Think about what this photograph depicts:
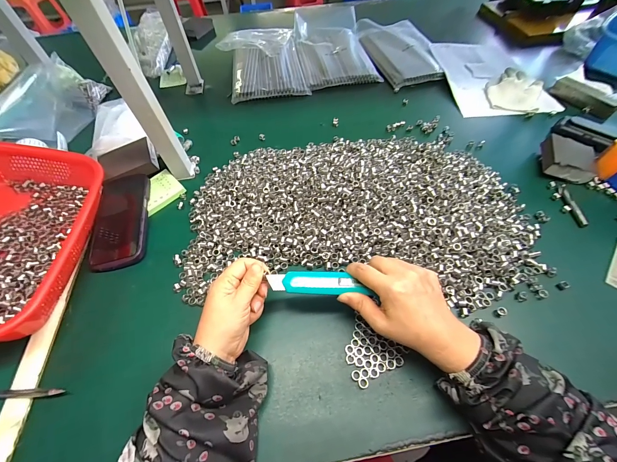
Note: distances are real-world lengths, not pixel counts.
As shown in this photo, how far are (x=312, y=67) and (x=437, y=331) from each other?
68.0 centimetres

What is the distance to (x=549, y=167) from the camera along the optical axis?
0.441 m

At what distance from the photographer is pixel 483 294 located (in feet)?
1.102

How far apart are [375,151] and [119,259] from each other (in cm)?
45.6

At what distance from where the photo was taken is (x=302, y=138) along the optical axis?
0.548 metres

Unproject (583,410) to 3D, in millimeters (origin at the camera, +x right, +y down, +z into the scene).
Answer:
(228, 149, 218)

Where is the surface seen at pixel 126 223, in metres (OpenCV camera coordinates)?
(-0.290, -0.011, 0.419)

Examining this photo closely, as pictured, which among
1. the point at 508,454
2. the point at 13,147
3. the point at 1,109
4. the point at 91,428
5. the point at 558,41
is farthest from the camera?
the point at 558,41

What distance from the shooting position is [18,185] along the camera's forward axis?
0.426 metres

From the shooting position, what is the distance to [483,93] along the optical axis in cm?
59.8

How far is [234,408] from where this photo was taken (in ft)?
0.845

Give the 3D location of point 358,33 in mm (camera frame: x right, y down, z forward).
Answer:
(148, -585, 780)

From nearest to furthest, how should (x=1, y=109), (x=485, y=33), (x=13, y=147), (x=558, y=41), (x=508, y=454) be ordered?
(x=508, y=454) < (x=13, y=147) < (x=1, y=109) < (x=558, y=41) < (x=485, y=33)

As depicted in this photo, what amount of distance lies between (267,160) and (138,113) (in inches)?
8.01

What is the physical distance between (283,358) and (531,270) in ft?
1.132

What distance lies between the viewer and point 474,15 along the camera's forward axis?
2.957ft

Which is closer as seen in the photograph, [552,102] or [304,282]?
[304,282]

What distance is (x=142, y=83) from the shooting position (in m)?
0.353

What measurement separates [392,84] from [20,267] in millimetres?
774

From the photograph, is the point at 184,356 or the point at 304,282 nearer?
the point at 184,356

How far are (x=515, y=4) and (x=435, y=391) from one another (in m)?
1.118

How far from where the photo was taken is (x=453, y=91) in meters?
0.613

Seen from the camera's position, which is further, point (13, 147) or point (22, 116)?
point (22, 116)
